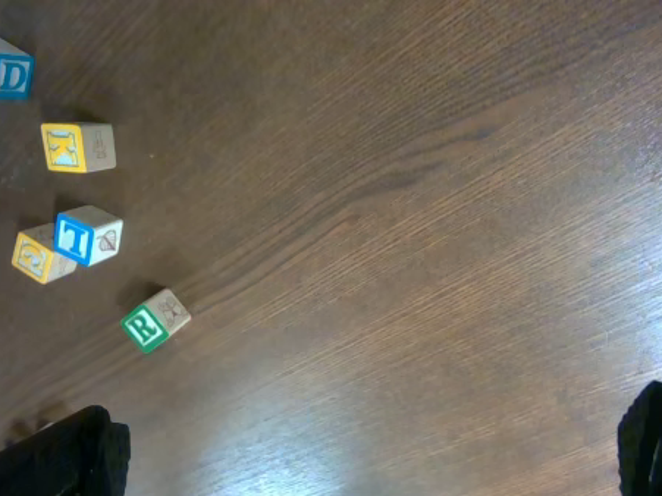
- Suppose the gripper picks items starting from the bottom of the frame and working up. Which of the yellow corner block at <62, 134> or the cube at <159, 317> does it pick first?
- The cube.
- If fog creeps into the image from the top edge, which of the cube at <159, 317> or the yellow corner block at <62, 134> is swallowed first?
- The yellow corner block.
